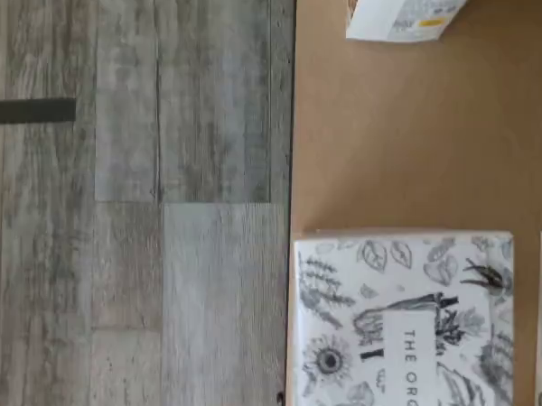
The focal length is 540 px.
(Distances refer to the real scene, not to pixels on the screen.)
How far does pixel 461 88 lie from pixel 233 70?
0.568 ft

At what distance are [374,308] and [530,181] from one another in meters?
0.226

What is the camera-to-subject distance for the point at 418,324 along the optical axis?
15.4 centimetres

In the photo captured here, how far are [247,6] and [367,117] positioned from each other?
0.151 m

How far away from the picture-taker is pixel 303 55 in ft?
1.143

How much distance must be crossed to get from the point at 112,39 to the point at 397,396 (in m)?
0.366

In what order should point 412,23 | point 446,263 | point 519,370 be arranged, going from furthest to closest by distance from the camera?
point 519,370
point 412,23
point 446,263

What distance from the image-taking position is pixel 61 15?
1.418 feet

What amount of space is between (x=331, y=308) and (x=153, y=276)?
0.283 m

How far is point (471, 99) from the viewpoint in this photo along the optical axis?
13.36 inches

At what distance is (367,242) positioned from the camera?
6.25 inches

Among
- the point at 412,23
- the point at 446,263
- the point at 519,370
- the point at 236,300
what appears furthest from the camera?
the point at 236,300

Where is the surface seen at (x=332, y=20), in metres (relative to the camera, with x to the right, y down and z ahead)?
(0.039, -0.116, 0.348)

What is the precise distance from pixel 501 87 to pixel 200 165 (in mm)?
219

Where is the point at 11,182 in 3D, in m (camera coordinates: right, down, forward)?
(-0.199, -0.016, 0.428)

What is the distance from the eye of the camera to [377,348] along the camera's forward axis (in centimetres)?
15.5

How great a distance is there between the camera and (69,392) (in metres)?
0.416

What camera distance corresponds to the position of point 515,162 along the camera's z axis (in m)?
0.336

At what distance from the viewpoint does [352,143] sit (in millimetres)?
343

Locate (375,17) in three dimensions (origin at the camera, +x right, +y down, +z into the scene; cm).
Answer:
(5.8, -10.3, 30.3)

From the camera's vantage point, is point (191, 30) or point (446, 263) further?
point (191, 30)

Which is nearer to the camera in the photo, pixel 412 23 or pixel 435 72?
pixel 412 23

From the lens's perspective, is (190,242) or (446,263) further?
(190,242)
